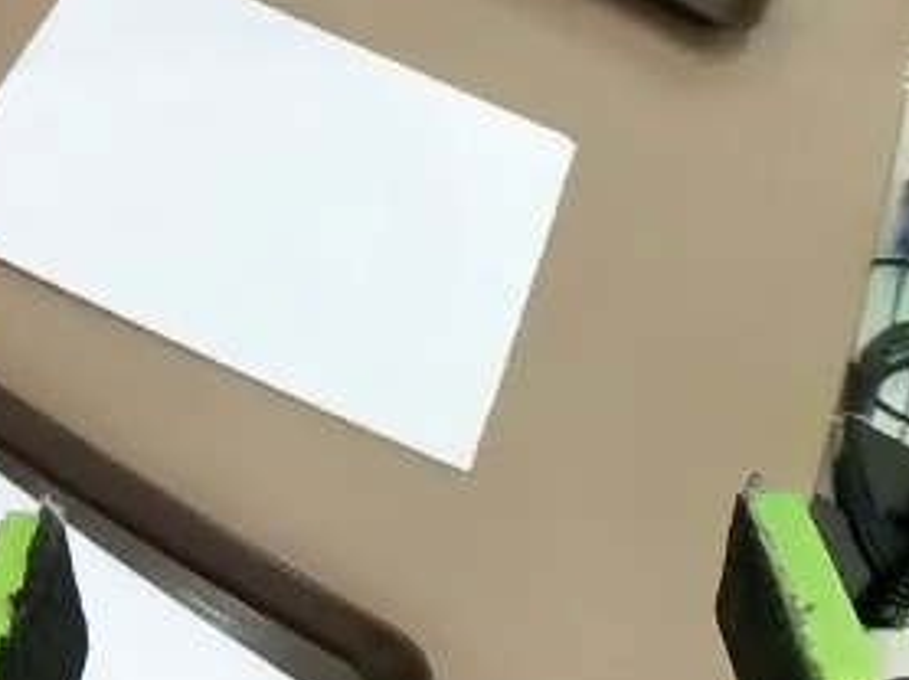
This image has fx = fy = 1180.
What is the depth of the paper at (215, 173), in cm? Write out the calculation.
Physical size ≈ 29.9 cm
Edges: (8, 82), (520, 307)
Apparent size = √((520 − 8)² + (307 − 82)²) = 559 px
Depth = focal length × physical size / apparent size = 1180 × 29.9 / 559 = 63.1 cm
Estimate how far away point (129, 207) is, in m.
0.59
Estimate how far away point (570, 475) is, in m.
0.58
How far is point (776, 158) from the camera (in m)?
0.72
